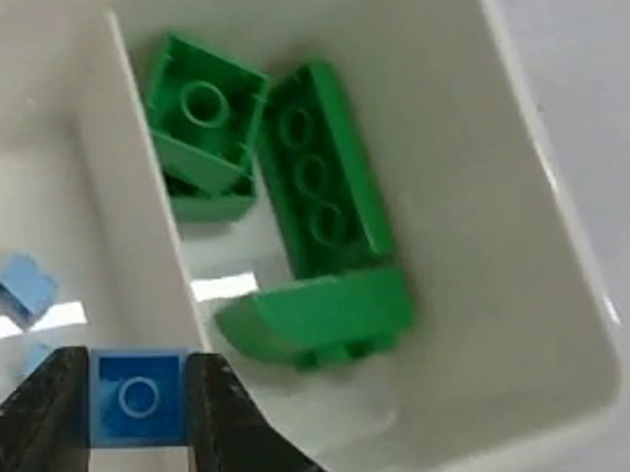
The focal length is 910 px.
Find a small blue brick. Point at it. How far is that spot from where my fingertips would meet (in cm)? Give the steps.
Where the fingertips would meet: pixel (152, 372), depth ≈ 14.9 cm
Small blue brick: pixel (26, 289), depth ≈ 25.5 cm
Ahead = object depth - fingertip depth = 25.5 - 14.9 = 10.6 cm
Right of the fingertips ≈ -3.9 cm
Down from the fingertips ≈ -1.2 cm
Total distance = √(ahead² + right² + down²) = √(10.6² + (-3.9)² + (-1.2)²) = 11.4 cm
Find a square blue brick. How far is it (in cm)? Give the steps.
Pixel: (133, 382)
Edges: (136, 444), (139, 351)
Apparent size = √((139 - 136)² + (444 - 351)²) = 93 px
Actual size ≈ 1.4 cm
Distance from the camera = focal length × actual size / apparent size = 910 × 1.4 / 93 = 13.7 cm
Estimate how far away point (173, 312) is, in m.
0.23
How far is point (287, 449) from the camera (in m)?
0.10
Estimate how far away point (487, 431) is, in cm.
22.8
